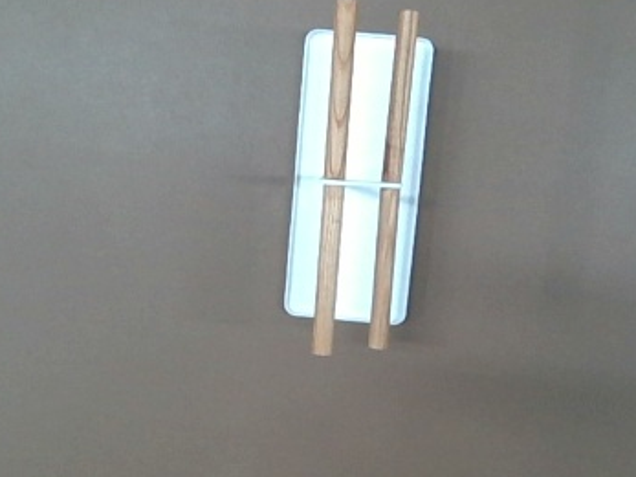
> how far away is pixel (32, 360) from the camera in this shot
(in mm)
About 644 mm
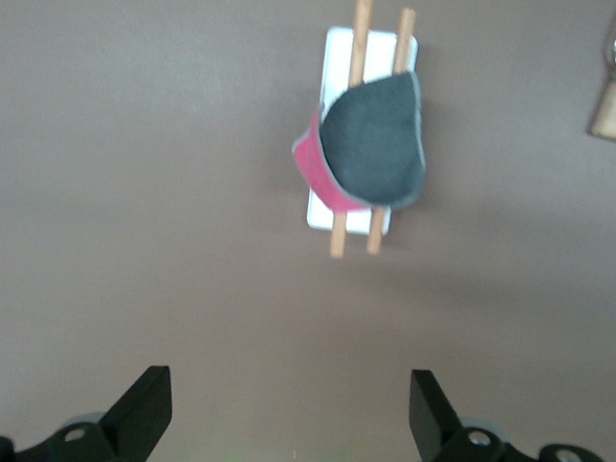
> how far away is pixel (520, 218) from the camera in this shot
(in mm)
About 521 mm
